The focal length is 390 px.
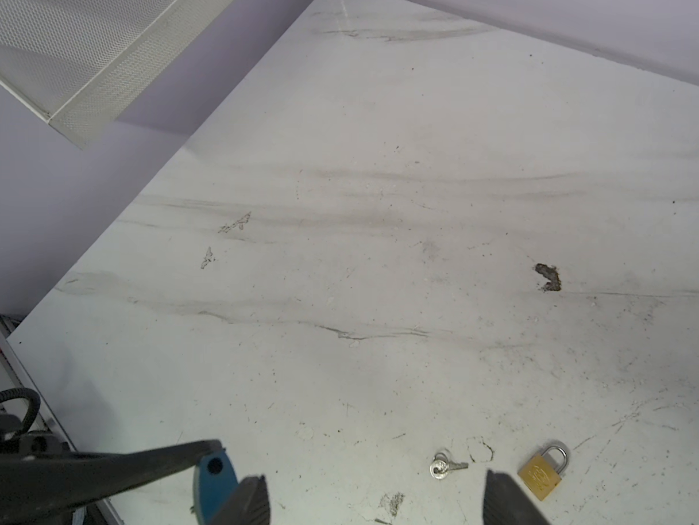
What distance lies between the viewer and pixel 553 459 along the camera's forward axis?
0.312 meters

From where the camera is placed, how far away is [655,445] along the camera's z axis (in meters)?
0.296

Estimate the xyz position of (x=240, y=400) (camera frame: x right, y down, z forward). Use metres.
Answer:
(-0.113, 0.136, 0.409)

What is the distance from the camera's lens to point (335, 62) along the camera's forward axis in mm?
584

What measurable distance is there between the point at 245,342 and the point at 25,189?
34.7 cm

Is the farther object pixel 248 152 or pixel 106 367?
pixel 248 152

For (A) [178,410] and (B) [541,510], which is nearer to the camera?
(B) [541,510]

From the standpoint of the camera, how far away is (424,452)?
34.1 cm

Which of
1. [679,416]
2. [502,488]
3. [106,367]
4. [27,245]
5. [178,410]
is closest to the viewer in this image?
[502,488]

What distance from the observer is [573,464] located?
306 millimetres

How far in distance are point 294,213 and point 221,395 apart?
0.706 feet

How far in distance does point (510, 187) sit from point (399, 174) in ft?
0.424

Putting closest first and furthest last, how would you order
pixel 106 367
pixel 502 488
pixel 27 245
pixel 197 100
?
pixel 502 488
pixel 106 367
pixel 27 245
pixel 197 100

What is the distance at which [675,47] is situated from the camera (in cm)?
42.3

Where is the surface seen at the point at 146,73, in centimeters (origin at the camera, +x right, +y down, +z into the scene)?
(-21.4, -18.7, 42.9)

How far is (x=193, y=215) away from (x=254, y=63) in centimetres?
28.4

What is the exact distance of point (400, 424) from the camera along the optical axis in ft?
1.169

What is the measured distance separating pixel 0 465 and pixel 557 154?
19.06 inches

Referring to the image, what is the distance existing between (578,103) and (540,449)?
0.362 meters

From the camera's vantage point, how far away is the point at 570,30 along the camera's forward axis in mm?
489

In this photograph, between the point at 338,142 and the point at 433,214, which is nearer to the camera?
the point at 433,214

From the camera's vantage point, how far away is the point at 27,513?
107mm

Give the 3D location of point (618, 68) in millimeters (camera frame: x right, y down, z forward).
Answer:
(320, -215, 448)
